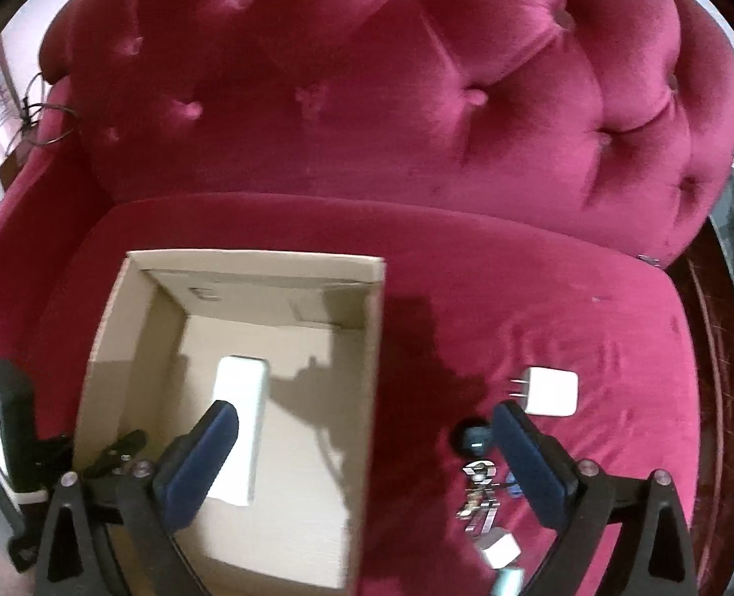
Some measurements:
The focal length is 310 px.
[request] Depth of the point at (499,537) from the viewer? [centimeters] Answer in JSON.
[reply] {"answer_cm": 18.6}
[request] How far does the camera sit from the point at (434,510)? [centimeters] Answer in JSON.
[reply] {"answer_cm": 21.5}
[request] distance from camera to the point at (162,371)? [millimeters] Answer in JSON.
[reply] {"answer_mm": 252}
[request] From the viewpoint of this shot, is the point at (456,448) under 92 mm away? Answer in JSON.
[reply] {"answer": false}
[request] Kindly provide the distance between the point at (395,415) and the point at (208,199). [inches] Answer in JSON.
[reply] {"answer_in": 15.5}
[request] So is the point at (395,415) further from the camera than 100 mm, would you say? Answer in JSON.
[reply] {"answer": true}
